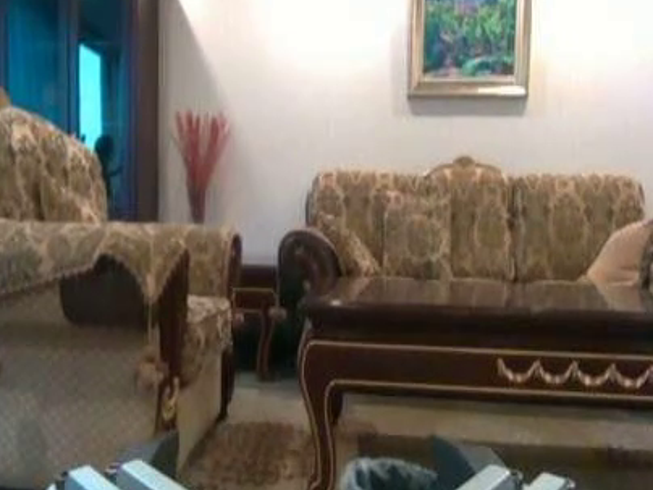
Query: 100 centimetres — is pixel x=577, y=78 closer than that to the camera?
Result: No
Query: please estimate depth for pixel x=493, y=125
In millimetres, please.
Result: 3630 millimetres
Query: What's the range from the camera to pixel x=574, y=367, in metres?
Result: 1.634 metres
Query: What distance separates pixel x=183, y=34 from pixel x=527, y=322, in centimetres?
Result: 295.4 centimetres
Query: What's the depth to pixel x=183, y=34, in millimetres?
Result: 3715 millimetres
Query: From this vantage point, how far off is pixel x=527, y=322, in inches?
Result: 64.0 inches
